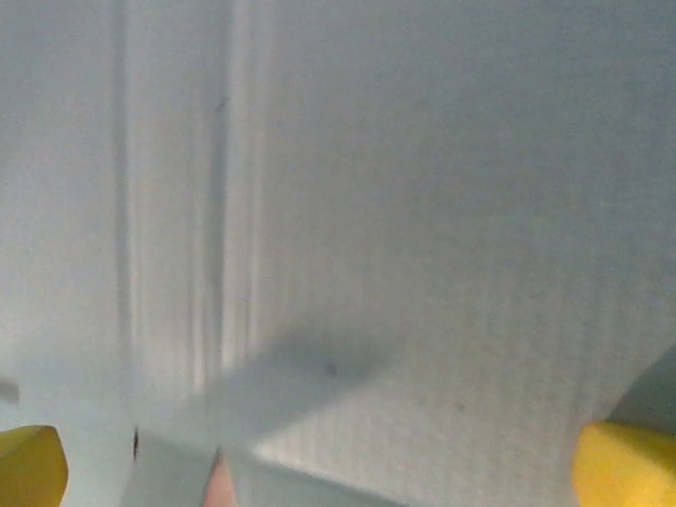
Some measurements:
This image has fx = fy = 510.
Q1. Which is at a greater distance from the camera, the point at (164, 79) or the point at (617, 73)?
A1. Looks like the point at (164, 79).

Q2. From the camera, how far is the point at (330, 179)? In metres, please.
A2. Roughly 0.108 m from the viewpoint.

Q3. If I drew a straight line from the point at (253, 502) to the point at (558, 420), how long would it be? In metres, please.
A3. That's roughly 0.077 m.

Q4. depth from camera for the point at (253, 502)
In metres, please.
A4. 0.128 m, roughly.

